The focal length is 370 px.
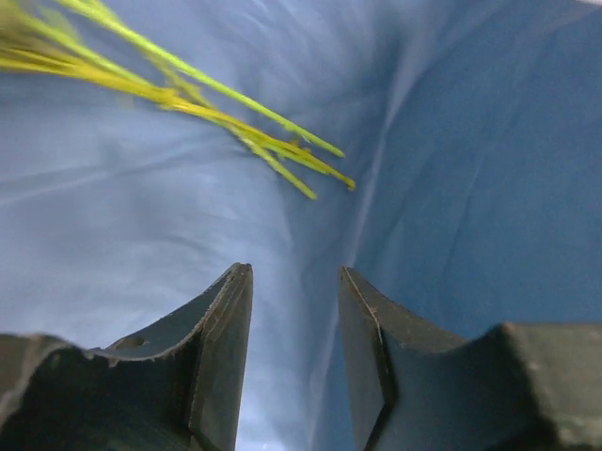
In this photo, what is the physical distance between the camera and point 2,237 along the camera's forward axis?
0.167 meters

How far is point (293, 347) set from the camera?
0.276m

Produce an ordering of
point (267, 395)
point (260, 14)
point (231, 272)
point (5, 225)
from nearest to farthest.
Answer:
point (231, 272), point (5, 225), point (260, 14), point (267, 395)

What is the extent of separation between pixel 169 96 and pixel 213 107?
2.7cm

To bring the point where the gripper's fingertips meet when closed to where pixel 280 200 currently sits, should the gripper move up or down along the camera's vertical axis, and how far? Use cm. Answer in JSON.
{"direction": "up", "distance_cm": 3.7}

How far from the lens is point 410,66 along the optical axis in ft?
1.077

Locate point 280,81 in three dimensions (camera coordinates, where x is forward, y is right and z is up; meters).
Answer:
(0.250, -0.014, 0.099)

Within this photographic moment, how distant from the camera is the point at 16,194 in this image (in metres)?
0.169

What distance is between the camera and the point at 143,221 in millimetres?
204

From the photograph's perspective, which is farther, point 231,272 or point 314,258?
point 314,258

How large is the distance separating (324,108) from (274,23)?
0.219 ft

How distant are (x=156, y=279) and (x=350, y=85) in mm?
201

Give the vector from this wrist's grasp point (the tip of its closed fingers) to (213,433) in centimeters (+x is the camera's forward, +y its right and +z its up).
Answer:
(-6.7, -1.6, -2.8)

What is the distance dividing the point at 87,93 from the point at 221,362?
16.2 cm

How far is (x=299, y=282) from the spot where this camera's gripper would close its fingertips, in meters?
0.127

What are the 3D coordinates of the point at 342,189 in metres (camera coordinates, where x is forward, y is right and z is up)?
(0.293, 0.032, 0.030)

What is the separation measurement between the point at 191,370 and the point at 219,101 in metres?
0.192

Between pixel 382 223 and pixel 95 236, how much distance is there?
0.214 meters

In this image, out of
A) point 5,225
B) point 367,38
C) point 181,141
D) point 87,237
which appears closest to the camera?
point 5,225

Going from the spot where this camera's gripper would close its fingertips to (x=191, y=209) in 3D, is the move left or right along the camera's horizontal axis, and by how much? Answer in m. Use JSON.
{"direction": "left", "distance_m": 0.063}

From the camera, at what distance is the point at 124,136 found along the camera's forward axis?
19.5cm

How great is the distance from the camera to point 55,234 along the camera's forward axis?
0.180m

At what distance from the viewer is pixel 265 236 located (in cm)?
25.3

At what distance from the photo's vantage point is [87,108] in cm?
18.3

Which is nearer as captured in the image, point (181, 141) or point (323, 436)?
point (181, 141)

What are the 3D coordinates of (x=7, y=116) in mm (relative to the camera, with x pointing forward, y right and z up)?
(165, -133, 50)
